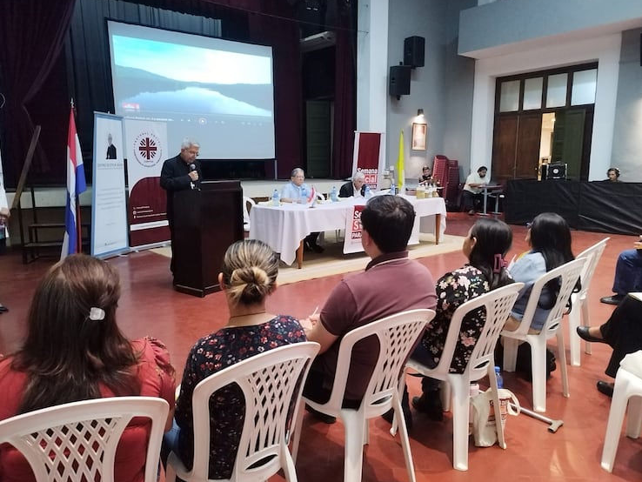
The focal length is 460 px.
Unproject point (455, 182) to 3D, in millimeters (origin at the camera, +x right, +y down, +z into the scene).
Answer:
(3129, -1367, 10708)

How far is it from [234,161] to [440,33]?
5.86 m

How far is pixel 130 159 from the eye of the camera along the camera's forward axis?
19.4 feet

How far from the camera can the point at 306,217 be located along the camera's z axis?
15.7 ft

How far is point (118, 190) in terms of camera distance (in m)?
5.74

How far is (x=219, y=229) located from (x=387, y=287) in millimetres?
2772

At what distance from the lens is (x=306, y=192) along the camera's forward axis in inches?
227

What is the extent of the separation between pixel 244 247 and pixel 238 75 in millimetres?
7008

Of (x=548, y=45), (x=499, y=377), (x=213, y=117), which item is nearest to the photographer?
(x=499, y=377)

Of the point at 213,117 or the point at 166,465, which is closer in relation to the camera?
the point at 166,465

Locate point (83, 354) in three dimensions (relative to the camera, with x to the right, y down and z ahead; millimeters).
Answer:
(-496, 238, 964)

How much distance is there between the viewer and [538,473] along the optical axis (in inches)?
69.4

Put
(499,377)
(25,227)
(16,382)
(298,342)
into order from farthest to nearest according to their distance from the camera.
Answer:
(25,227)
(499,377)
(298,342)
(16,382)

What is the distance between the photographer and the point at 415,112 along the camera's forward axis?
10236mm

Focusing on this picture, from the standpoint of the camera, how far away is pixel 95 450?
0.93 m

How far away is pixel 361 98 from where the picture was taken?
30.9 feet

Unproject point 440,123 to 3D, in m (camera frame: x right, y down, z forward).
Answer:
(2.83, -2.78, 10.86)

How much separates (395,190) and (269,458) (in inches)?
209

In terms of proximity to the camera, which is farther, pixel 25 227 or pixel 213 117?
pixel 213 117

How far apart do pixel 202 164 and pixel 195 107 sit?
1.09 metres

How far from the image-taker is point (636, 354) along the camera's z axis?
5.84 feet

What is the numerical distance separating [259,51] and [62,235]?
170 inches

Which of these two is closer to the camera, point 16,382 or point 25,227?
point 16,382
